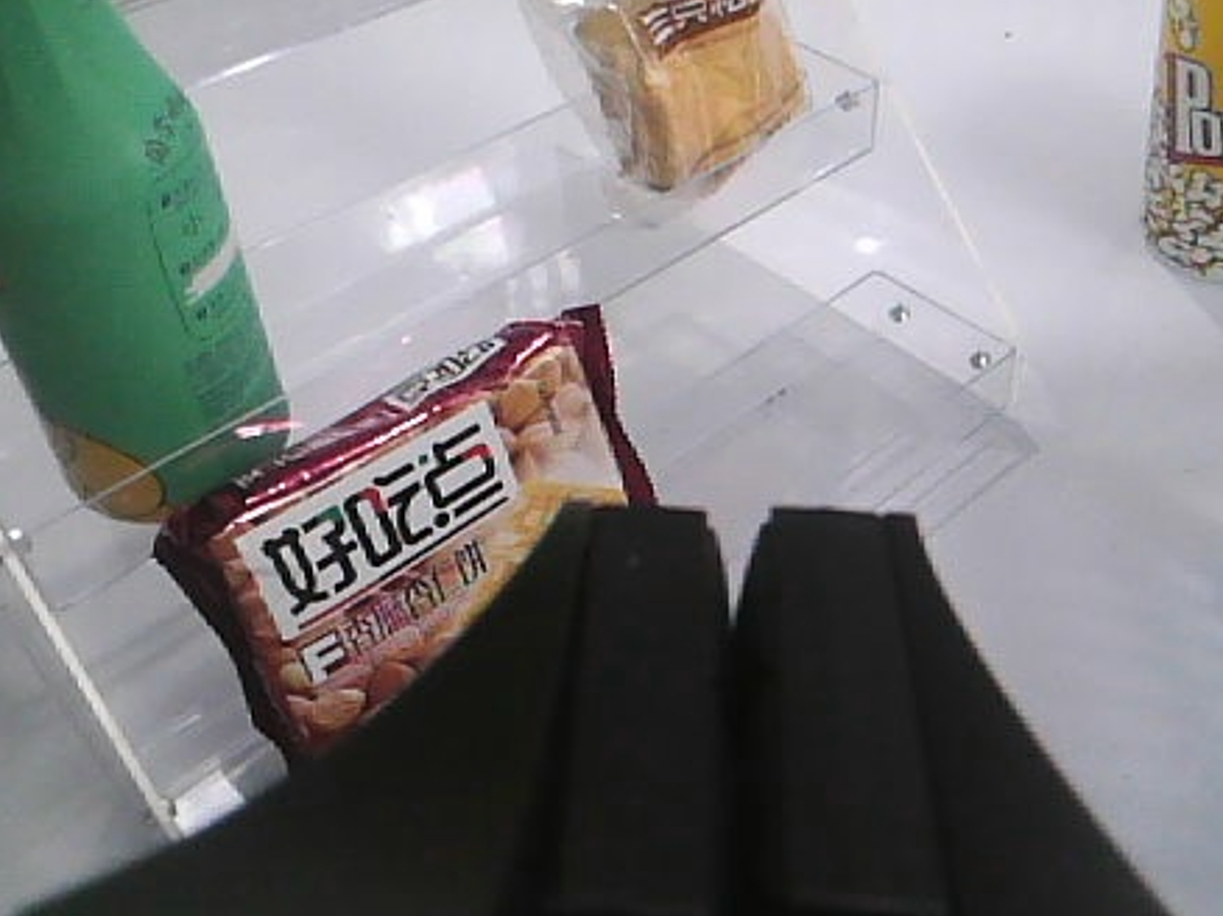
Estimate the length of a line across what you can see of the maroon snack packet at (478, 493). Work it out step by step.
Actual size ~ 13.2 cm
Endpoints: (226, 646), (615, 411)
Size in pixels = sqrt((615 - 226)**2 + (646 - 411)**2) = 454 px
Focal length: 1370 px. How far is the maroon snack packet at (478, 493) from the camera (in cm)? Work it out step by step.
Distance from the camera = focal length * actual size / size in pixels = 1370 * 13.2 / 454 = 39.8 cm
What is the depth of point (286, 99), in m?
0.797
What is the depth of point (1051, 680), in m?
0.471
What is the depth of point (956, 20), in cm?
84.2
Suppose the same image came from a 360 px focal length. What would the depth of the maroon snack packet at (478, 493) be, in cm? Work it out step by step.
Distance from the camera = focal length * actual size / size in pixels = 360 * 13.2 / 454 = 10.5 cm
